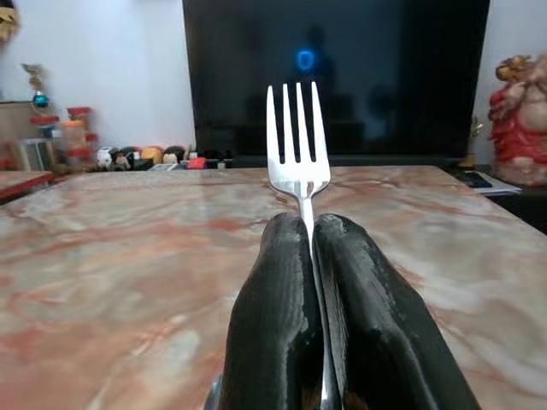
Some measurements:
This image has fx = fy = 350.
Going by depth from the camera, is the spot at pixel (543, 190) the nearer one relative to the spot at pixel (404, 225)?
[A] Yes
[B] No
B
